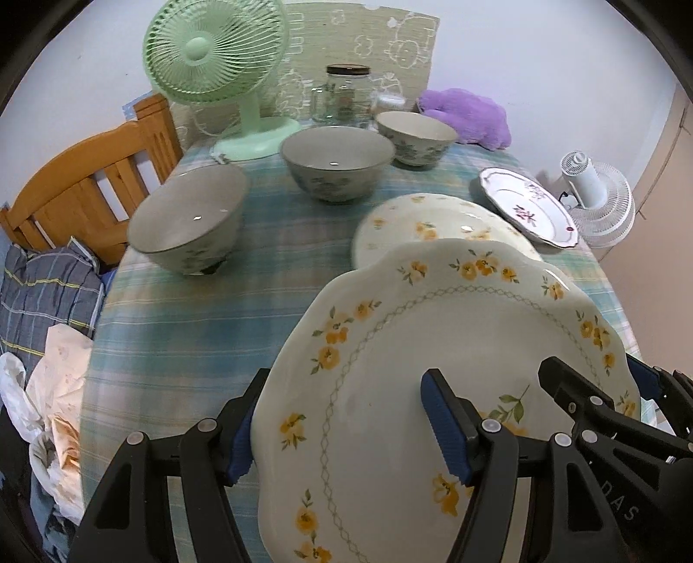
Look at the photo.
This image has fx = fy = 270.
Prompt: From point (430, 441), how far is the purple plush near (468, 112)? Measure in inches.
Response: 22.6 in

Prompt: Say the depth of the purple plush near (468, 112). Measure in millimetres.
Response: 399 mm

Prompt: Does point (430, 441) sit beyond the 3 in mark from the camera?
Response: Yes

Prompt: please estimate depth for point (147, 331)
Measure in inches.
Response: 7.8 in

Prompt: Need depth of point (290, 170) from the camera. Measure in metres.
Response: 0.246 m

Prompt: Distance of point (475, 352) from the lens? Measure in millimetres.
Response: 130 mm

